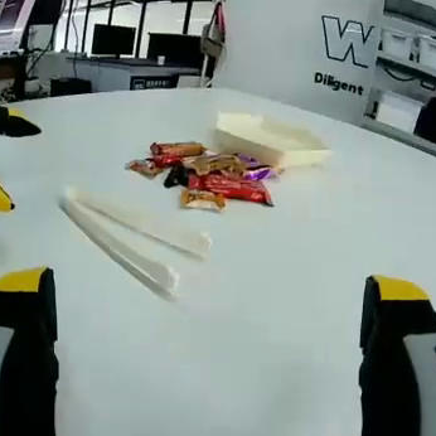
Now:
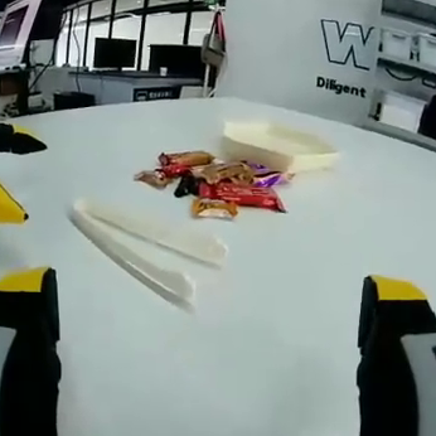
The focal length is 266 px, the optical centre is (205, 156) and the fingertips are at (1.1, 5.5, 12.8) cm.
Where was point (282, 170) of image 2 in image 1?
[273, 165]
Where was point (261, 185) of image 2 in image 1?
[250, 179]
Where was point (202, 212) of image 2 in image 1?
[190, 203]
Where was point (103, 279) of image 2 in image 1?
[92, 268]
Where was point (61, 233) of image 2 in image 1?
[51, 222]
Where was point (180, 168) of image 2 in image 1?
[171, 158]
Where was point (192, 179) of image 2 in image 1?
[182, 170]
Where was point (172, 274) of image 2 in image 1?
[159, 265]
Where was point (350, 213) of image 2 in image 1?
[340, 211]
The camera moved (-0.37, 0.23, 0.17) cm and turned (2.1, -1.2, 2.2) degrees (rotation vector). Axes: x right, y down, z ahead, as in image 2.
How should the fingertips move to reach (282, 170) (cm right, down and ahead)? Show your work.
In image 1: (273, 165)
Lens distortion: small
Without the rotation = (273, 165) rotated by (-2.1, 1.2, -2.2) degrees = (280, 172)
Disparity in x = 280 - 282 = -2 px, too small to triangulate
Estimated depth ≈ 36.4 cm
Right of the camera ≈ 11.0 cm
Down from the camera ≈ 2.0 cm
From the fingertips = (right, down, depth) - fingertips = (11.0, 2.0, 36.4) - (1.1, 5.5, 12.8) = (9.9, -3.5, 23.6) cm
Between the fingers? no
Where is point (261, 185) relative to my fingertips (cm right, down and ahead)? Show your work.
In image 1: (250, 179)
Lens distortion: small
Without the rotation = (250, 179) rotated by (-2.1, 1.2, -2.2) degrees = (257, 187)
Disparity in x = 257 - 261 = -4 px, too small to triangulate
Estimated depth ≈ 31.1 cm
Right of the camera ≈ 6.7 cm
Down from the camera ≈ 3.5 cm
From the fingertips = (right, down, depth) - fingertips = (6.7, 3.5, 31.1) - (1.1, 5.5, 12.8) = (5.6, -2.0, 18.3) cm
Between the fingers? no
